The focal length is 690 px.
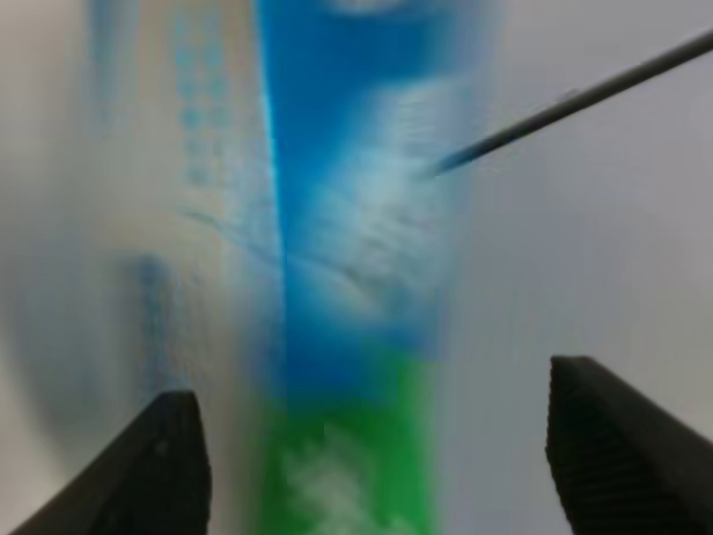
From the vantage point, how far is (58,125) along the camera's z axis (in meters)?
0.195

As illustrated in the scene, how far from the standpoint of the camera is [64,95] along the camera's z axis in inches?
7.79

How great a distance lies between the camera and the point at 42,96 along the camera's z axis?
0.194m

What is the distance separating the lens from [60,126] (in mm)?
196

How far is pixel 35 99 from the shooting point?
192mm
